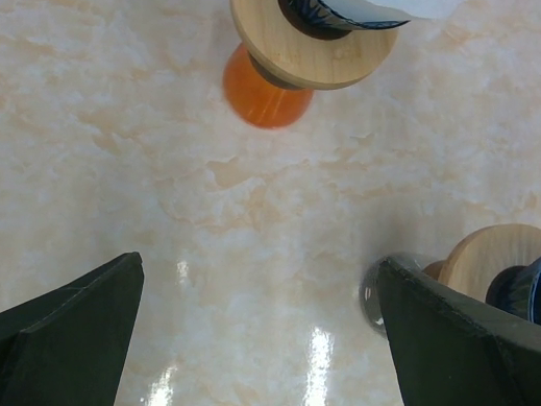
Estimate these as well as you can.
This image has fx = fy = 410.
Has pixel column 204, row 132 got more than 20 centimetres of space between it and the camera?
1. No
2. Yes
2.
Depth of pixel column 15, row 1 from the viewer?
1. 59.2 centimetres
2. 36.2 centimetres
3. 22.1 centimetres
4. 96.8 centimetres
2.
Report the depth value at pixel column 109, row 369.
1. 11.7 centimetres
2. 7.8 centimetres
1.
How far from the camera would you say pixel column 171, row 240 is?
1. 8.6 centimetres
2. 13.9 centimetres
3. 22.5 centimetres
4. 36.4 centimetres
4.
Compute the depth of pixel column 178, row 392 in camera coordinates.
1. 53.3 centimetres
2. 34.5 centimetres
2.
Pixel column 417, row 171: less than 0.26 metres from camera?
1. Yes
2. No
2.
